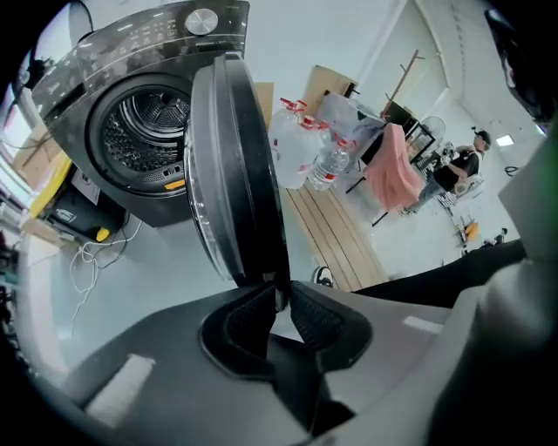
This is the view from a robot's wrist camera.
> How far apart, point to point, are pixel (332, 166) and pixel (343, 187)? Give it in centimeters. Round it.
34 cm.
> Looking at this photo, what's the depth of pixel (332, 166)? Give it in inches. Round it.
38 in.
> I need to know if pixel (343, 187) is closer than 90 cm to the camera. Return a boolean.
False
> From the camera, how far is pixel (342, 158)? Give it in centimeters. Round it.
92 cm.
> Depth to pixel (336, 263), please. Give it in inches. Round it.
32 in.
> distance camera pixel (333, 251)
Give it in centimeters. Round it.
85 cm.
